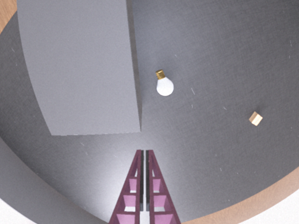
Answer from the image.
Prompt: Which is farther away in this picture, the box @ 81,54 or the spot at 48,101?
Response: the spot at 48,101

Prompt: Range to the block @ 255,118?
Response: about 26.5 cm

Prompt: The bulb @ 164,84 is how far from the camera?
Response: about 21.8 cm

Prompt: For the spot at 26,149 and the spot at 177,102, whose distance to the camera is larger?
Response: the spot at 26,149

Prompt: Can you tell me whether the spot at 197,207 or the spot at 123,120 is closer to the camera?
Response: the spot at 123,120

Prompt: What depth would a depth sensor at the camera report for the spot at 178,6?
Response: about 18.1 cm

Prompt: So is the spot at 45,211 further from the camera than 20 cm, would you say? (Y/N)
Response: Y

